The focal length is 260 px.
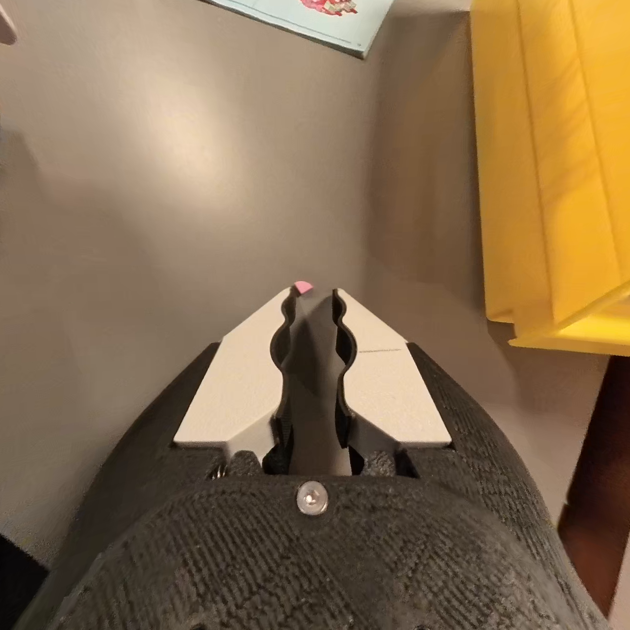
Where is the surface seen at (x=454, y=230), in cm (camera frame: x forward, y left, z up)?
(17.2, -9.1, 5.5)

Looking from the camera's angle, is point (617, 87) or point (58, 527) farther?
point (58, 527)

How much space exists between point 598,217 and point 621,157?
1.7 centimetres

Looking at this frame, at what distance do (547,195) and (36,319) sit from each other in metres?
0.259

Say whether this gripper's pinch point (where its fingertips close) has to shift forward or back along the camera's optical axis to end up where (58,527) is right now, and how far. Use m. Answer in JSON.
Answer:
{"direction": "back", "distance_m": 0.029}

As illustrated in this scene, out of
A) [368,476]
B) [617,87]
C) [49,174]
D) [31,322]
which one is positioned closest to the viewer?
[368,476]

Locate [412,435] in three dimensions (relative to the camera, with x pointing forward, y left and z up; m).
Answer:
(0.065, -0.024, -0.030)

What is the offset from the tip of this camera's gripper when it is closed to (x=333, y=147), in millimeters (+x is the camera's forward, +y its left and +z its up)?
(28, -13, 101)

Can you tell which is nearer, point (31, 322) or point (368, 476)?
point (368, 476)

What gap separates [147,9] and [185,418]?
30.3 cm

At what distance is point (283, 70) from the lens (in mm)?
194

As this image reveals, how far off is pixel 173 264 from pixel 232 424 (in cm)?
12.3

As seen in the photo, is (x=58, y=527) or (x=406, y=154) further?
(x=406, y=154)

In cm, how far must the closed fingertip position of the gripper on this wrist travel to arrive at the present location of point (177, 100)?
16.7

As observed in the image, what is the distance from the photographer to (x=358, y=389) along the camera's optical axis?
7.7 cm

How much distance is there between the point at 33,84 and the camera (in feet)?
0.585

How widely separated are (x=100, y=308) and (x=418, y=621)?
181mm

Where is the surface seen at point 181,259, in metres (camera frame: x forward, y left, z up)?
(0.157, 0.079, 0.033)

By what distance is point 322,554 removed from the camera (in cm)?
4.3

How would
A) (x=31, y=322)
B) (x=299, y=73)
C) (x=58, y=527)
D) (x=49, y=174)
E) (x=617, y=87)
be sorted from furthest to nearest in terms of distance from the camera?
(x=299, y=73) > (x=49, y=174) > (x=31, y=322) > (x=58, y=527) > (x=617, y=87)

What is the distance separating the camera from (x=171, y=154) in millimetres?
173

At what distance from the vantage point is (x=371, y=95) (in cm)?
19.3

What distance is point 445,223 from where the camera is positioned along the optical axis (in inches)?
6.82

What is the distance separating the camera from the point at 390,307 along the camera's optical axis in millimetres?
158

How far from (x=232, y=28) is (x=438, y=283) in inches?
9.59

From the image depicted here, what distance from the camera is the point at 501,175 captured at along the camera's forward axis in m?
0.149

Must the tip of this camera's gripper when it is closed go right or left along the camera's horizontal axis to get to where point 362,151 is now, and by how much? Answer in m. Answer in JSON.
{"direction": "right", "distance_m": 0.033}
